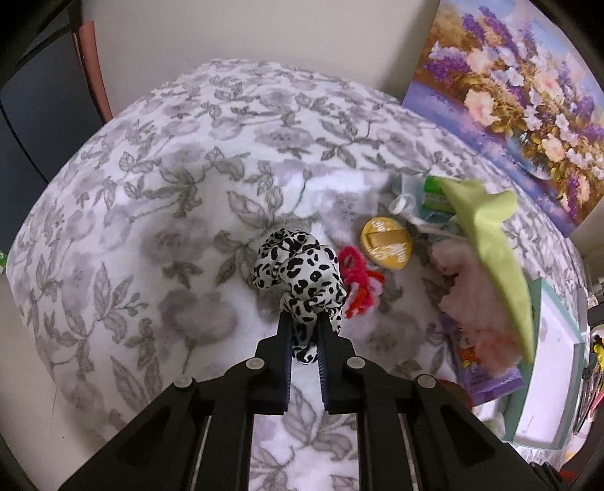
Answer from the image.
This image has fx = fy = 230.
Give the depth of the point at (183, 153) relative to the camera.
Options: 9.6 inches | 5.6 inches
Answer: 9.6 inches
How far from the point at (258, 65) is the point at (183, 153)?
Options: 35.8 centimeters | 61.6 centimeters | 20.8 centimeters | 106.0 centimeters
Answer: 35.8 centimeters
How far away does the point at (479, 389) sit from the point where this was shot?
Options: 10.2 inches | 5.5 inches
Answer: 5.5 inches
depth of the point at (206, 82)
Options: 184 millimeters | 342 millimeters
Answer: 342 millimeters
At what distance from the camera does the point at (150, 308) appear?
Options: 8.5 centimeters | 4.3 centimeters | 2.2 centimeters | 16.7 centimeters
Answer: 16.7 centimeters
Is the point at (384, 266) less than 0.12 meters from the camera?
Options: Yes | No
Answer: No
